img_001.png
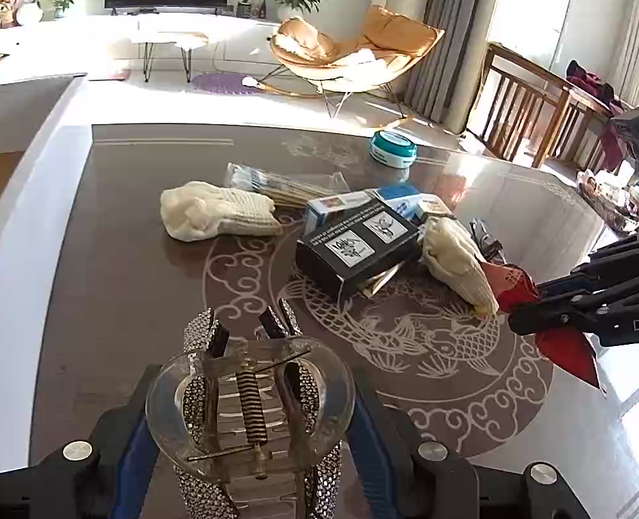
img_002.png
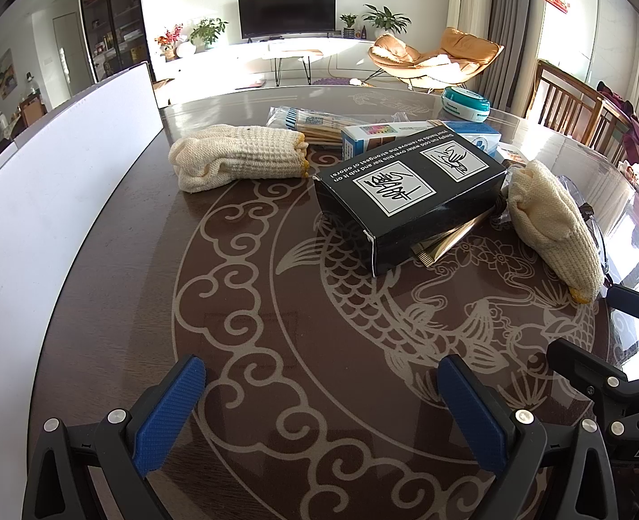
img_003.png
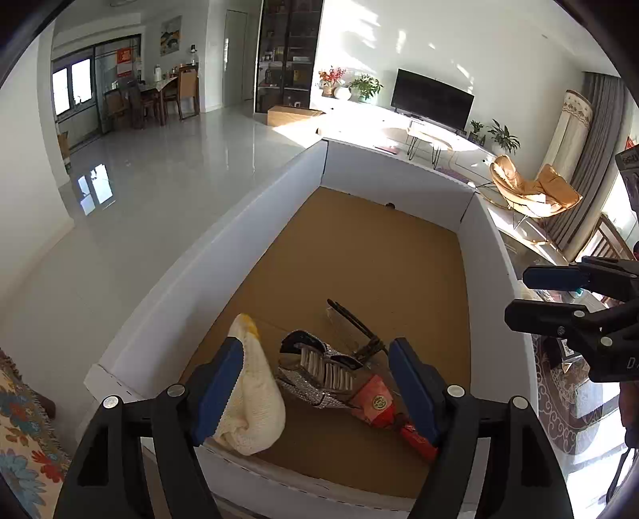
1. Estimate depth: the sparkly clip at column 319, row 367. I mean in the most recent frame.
About 156 millimetres.
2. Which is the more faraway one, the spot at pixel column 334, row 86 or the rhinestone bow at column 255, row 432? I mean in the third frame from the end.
Probably the spot at pixel column 334, row 86.
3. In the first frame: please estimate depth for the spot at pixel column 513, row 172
Roughly 731 millimetres from the viewpoint.
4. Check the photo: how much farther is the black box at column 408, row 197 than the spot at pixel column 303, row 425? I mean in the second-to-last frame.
About 29 millimetres further away.
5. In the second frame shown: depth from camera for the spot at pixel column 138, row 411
About 63 millimetres.
